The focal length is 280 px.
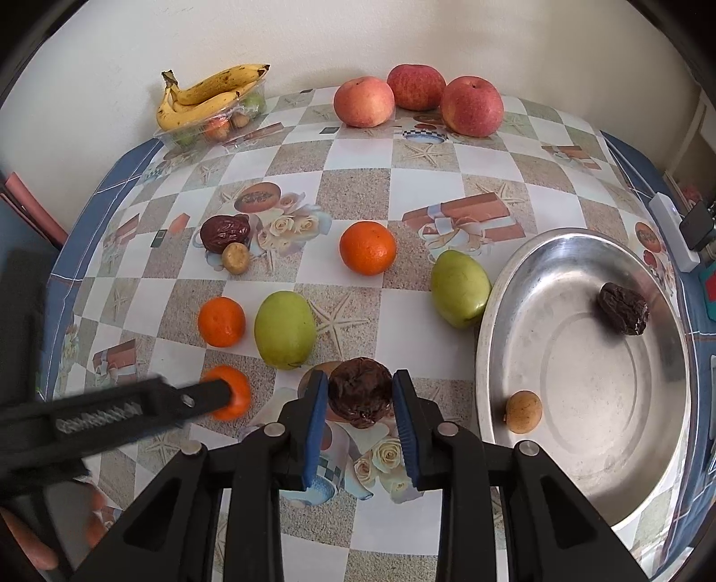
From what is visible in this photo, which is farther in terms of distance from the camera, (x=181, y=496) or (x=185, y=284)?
(x=185, y=284)

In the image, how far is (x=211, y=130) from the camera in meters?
0.300

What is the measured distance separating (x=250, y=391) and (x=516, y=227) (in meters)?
0.243

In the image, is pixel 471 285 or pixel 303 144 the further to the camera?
pixel 303 144

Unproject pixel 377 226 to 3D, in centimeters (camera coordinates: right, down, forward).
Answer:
(1.4, -5.5, 18.1)

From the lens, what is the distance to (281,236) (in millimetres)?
224

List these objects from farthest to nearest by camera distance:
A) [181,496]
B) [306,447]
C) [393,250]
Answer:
1. [393,250]
2. [306,447]
3. [181,496]

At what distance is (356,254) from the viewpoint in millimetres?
175

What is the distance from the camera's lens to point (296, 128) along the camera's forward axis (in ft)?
0.976

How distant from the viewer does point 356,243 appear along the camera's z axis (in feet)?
0.572

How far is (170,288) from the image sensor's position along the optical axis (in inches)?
8.75

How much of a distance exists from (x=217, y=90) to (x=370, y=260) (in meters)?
0.373

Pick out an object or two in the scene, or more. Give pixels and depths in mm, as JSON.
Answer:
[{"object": "dark wrinkled date", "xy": [360, 399], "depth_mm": 109}, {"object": "small tan fruit", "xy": [236, 258], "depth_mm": 202}, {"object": "steel tray", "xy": [497, 314], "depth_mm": 143}]

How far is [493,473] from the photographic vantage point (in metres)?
0.063

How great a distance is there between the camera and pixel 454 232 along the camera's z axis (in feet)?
0.664

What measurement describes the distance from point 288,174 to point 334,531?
0.308m

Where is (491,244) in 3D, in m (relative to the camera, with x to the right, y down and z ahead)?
(0.106, -0.050, 0.195)

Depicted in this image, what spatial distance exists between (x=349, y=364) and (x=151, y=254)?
279 mm
